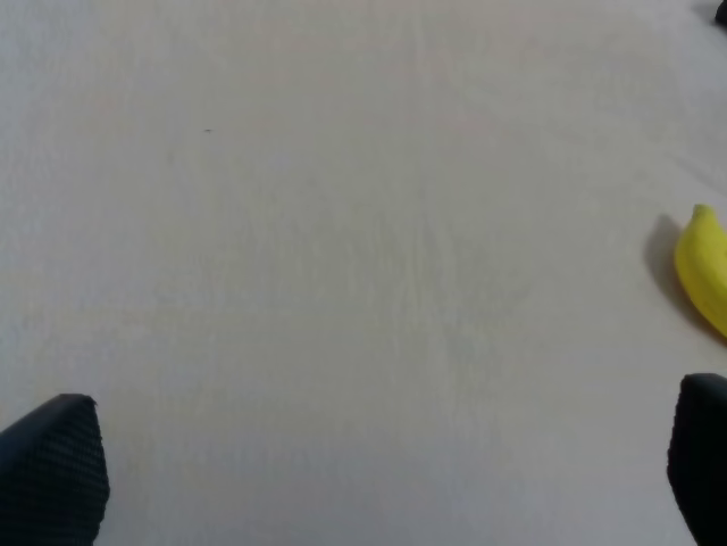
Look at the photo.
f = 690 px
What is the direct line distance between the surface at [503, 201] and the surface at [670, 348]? 126 millimetres
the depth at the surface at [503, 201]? 426 millimetres
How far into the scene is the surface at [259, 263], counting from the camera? 390 millimetres
